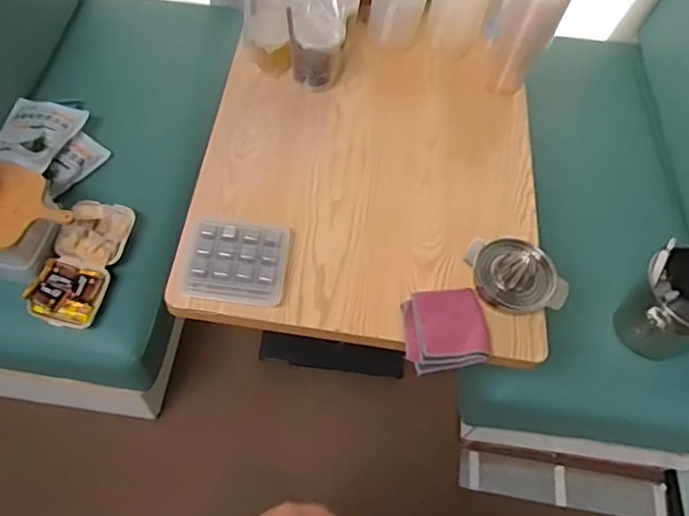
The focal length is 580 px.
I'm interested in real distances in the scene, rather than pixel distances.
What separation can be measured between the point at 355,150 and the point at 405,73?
246 millimetres

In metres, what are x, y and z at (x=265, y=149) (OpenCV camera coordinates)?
(-0.152, -0.208, 1.098)

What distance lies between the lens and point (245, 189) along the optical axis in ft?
3.454

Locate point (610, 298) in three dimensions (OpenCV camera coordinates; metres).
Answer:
(0.563, 0.086, 1.275)

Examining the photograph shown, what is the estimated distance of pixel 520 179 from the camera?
1104 millimetres

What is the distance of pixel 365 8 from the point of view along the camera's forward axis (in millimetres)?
1181

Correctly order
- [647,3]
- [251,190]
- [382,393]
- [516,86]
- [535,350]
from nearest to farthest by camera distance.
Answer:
1. [535,350]
2. [251,190]
3. [516,86]
4. [382,393]
5. [647,3]

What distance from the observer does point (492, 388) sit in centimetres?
131.2

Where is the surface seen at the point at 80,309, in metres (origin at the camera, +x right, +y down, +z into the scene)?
(-0.576, 0.112, 1.221)

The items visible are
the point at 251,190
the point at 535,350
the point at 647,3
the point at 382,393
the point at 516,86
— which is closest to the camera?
the point at 535,350

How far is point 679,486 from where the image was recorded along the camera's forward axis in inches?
59.87

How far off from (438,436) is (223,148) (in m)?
0.895

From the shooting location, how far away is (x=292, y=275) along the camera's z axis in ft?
3.100

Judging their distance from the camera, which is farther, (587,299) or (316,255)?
(587,299)

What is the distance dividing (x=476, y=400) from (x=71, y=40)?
1.611m

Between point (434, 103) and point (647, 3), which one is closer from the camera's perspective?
point (434, 103)

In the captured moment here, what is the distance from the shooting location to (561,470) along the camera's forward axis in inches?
61.25

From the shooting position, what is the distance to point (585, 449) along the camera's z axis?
5.135 ft

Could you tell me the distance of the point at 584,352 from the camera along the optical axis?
1.300m

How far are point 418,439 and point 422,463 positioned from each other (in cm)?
6.3

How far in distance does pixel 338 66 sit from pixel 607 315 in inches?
30.70

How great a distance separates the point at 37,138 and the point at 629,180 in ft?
4.624

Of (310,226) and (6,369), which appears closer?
(310,226)
